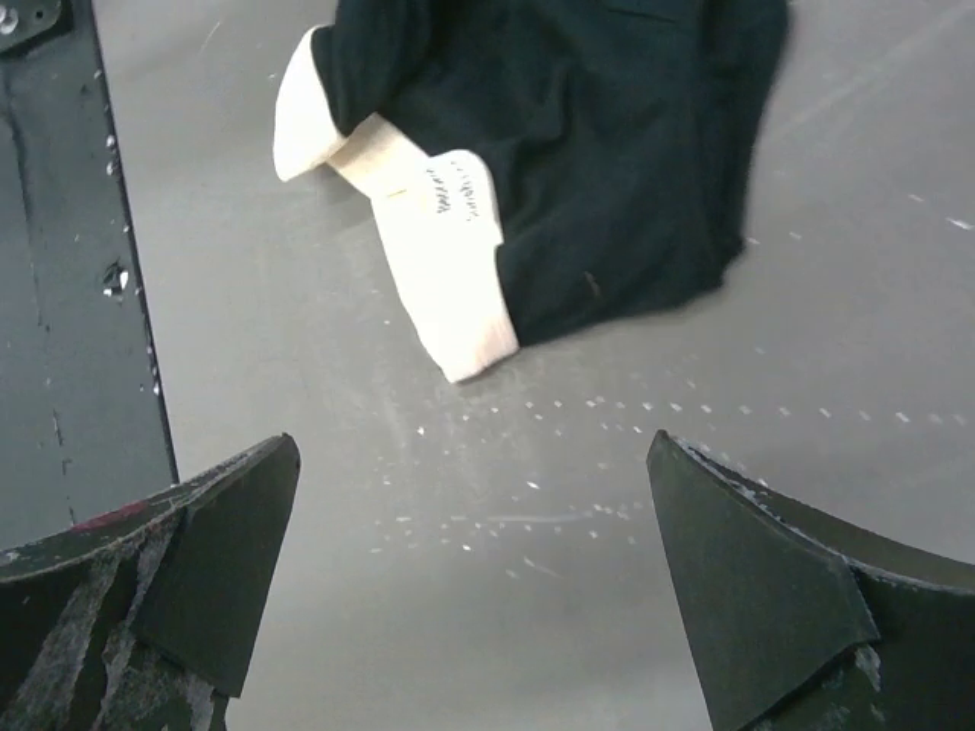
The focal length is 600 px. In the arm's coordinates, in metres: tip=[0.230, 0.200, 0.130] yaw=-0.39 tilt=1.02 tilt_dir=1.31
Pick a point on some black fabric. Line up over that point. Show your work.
Black fabric: pixel (611, 113)
Going straight down, the gripper lands at: (531, 451)
Gap right in the picture ≈ 0.038 m
Gap up in the picture ≈ 0.149 m
Picture right, in the arm's axes = (cos(yaw), sin(yaw)) = (cos(-0.39), sin(-0.39)) = (0.925, -0.380)
Picture up, in the arm's axes = (-sin(yaw), cos(yaw)) = (0.380, 0.925)
Move = gap right × picture right + gap up × picture up = 0.038 × (0.925, -0.380) + 0.149 × (0.380, 0.925) = (0.092, 0.123) m
Goal = tip + move = (0.230, 0.200) + (0.092, 0.123) = (0.322, 0.323) m
Length of the move = √(0.092² + 0.123²) = 0.154 m
Lined up to begin with (within 0.02 m)? 0.154 ≥ 0.02, so no
